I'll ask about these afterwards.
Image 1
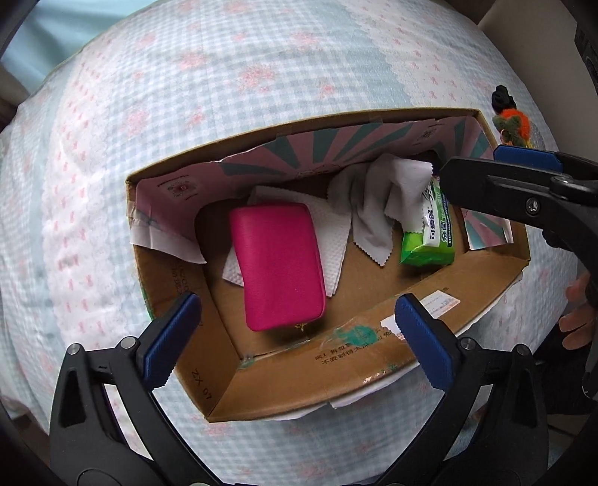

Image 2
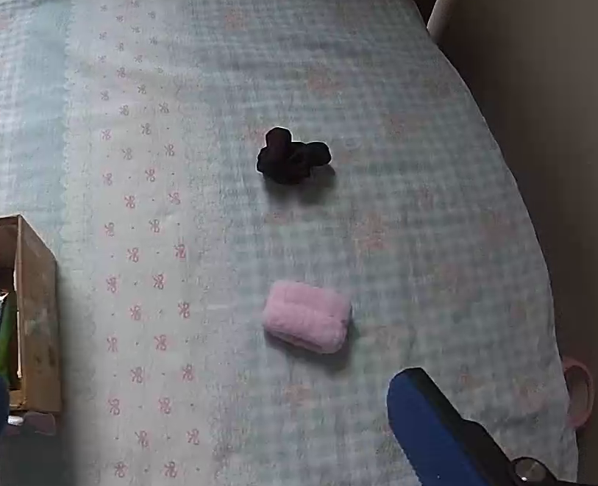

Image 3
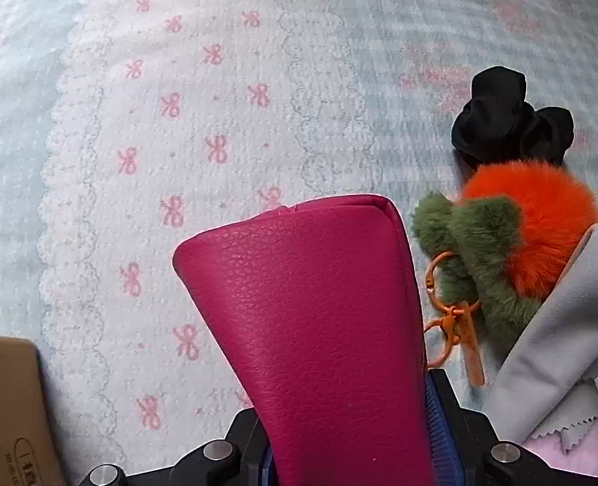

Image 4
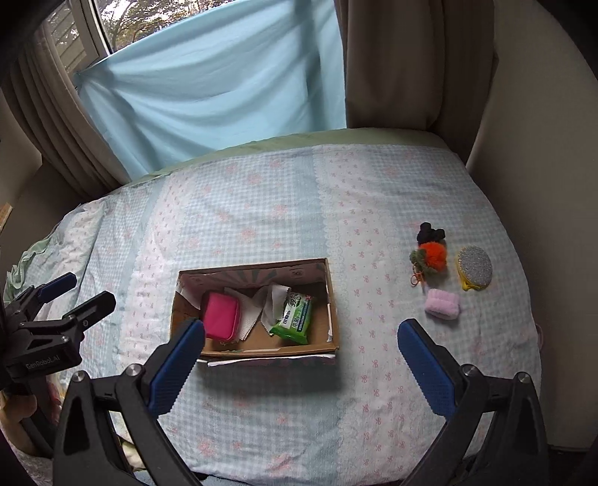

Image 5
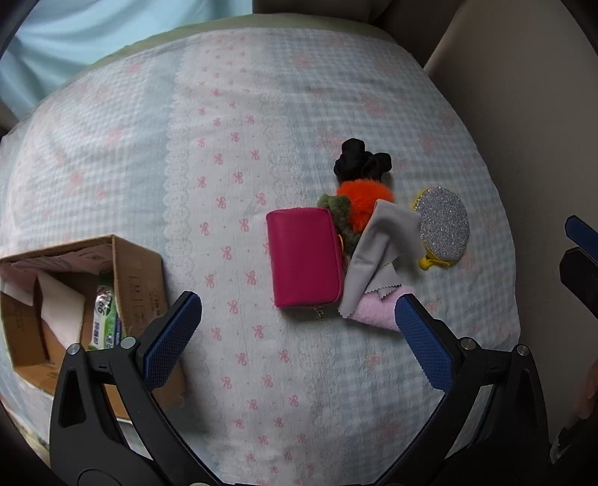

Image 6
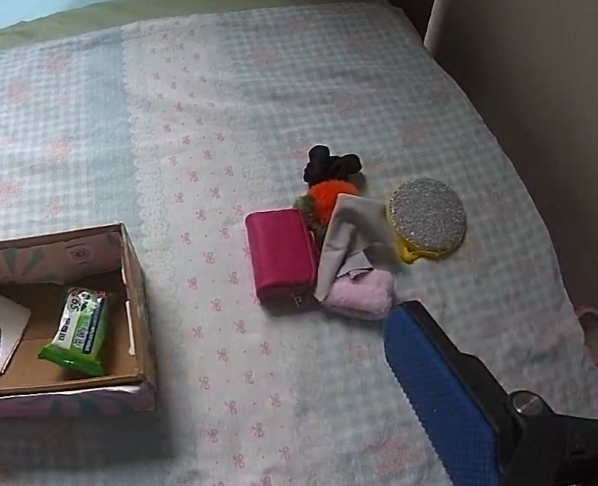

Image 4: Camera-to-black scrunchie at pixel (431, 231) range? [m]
The depth is 0.464 meters.
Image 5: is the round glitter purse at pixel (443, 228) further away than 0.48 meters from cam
no
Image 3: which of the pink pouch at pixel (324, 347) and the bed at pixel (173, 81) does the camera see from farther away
The bed sits farther back.
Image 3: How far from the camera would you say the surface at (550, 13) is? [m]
Roughly 0.236 meters.
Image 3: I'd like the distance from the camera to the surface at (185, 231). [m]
Roughly 0.176 meters.
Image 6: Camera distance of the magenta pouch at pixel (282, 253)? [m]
It's about 0.508 meters away.
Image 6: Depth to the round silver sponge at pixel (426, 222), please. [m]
It's roughly 0.562 meters from the lens.
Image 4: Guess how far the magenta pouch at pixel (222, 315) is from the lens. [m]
I'd say 0.438 meters.
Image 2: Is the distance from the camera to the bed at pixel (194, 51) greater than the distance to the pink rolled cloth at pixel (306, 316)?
yes
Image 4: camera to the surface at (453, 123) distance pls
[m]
Approximately 0.641 meters.
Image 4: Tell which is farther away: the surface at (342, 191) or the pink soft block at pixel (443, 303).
That would be the surface at (342, 191).
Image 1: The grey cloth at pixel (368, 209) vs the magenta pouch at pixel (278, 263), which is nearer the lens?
That's the magenta pouch.
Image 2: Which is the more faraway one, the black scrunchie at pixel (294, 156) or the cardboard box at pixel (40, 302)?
The black scrunchie is the more distant one.
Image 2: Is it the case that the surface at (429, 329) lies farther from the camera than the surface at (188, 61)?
no
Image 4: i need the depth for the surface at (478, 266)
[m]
Somewhere near 0.420 meters.
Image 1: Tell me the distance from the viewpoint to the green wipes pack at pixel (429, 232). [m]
It's roughly 0.186 meters from the lens.
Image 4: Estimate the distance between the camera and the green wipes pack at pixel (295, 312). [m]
0.427 meters or so.
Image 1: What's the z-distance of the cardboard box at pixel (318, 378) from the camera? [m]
I'd estimate 0.132 meters.
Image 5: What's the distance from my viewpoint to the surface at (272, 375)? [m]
I'd estimate 0.217 meters.
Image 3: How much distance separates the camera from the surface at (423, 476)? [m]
0.080 meters.
